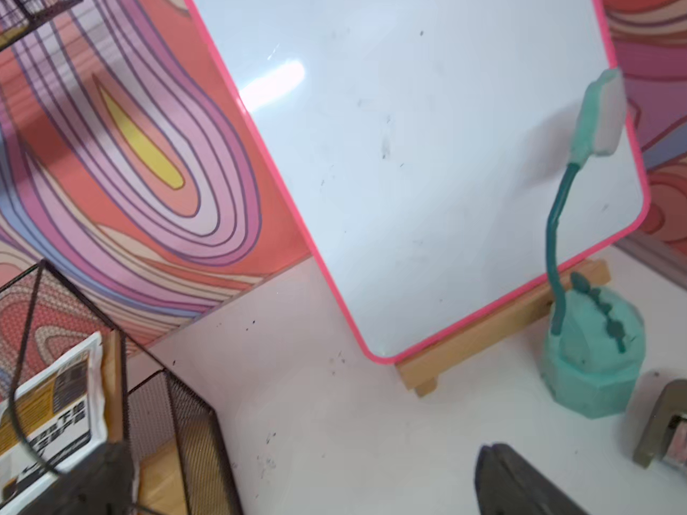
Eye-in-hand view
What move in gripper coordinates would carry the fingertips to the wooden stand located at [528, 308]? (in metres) 0.190 right, 0.089 down and 0.205 forward
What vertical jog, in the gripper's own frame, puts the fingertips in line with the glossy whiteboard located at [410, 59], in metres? 0.094 up
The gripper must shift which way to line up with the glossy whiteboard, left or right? right
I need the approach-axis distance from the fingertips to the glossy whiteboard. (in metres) 0.261
